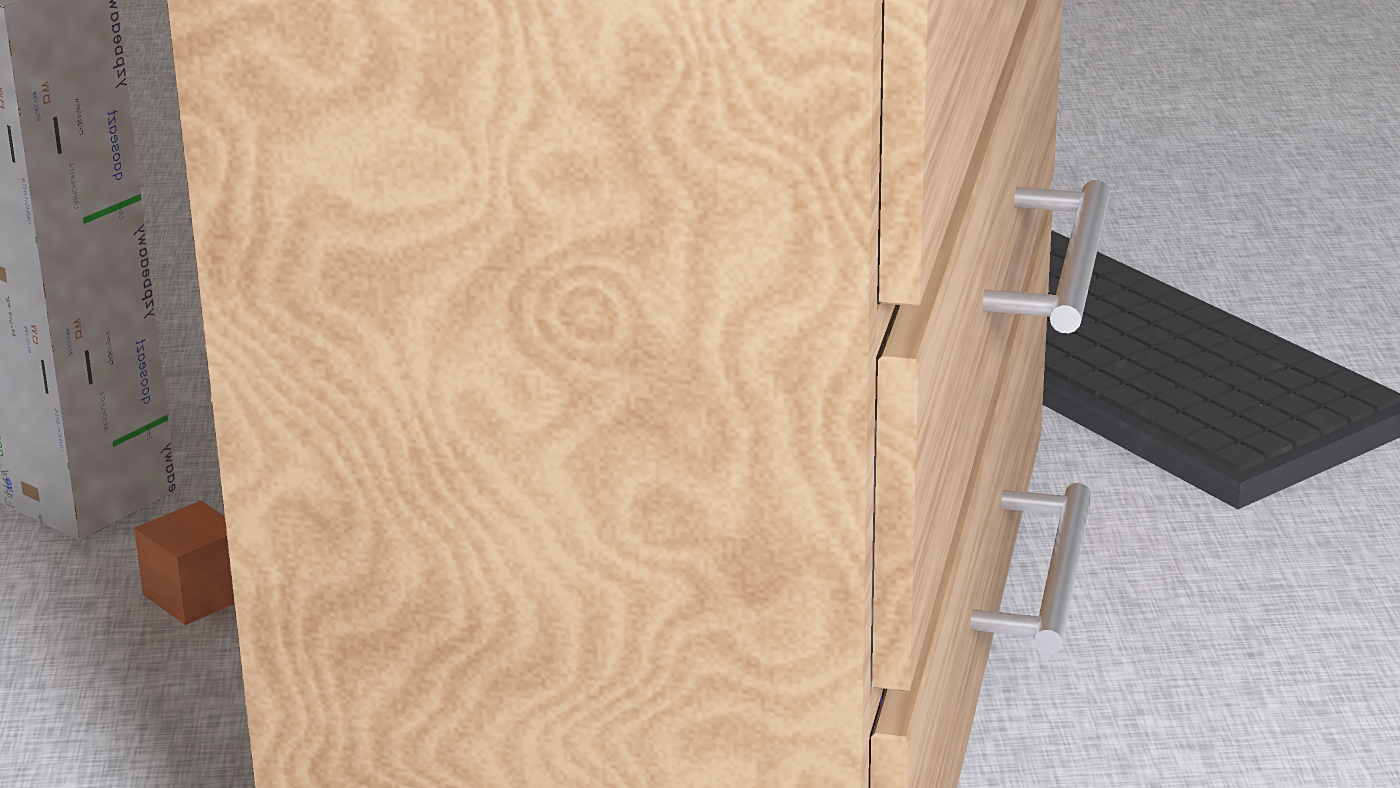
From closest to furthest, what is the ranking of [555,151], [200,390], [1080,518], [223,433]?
1. [555,151]
2. [223,433]
3. [1080,518]
4. [200,390]

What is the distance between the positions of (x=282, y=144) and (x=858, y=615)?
0.726 feet

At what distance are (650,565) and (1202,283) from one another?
706 mm

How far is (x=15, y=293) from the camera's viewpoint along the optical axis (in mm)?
1189

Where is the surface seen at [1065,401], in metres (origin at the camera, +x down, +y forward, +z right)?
(0.004, 1.319, 0.179)

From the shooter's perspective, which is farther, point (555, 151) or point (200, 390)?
point (200, 390)

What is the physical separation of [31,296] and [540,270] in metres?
0.468

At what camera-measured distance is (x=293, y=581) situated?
0.856 metres

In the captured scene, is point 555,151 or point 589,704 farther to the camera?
point 589,704

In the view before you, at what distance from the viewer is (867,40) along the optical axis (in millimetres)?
729

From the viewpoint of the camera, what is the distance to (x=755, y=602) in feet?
2.691

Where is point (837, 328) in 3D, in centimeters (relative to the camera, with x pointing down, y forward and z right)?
(-1.9, 77.1, 3.9)

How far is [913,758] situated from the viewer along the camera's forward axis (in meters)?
0.876

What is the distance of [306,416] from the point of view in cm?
82.6

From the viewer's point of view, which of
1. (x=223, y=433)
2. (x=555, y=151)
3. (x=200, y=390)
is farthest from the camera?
(x=200, y=390)

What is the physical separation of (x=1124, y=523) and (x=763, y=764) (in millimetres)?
428

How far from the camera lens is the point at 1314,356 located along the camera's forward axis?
4.424ft

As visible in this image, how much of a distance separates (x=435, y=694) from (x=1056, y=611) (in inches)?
10.64

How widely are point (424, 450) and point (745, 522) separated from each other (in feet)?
0.331

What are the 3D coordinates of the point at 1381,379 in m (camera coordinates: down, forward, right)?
(-0.007, 1.356, 0.342)

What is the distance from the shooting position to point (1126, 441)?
1290mm

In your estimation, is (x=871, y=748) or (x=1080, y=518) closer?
(x=871, y=748)

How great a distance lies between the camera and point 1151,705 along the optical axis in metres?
1.105
